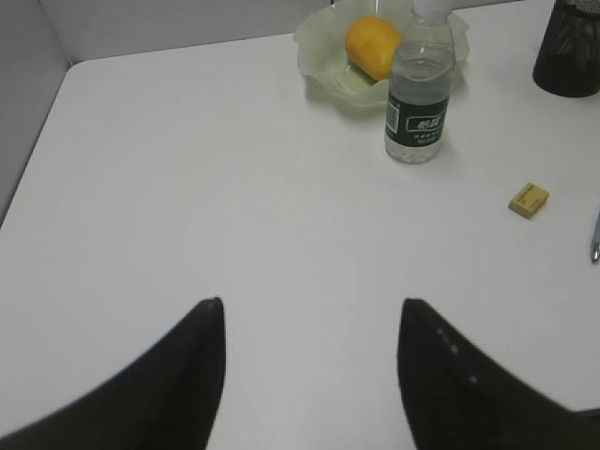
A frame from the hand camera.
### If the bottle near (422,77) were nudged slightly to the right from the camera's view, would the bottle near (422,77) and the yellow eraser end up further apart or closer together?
closer together

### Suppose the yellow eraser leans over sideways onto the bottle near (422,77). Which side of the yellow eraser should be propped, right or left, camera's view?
left

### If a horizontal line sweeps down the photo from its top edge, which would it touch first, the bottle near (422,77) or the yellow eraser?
the bottle

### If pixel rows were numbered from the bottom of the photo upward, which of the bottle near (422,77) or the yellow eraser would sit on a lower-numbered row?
the yellow eraser

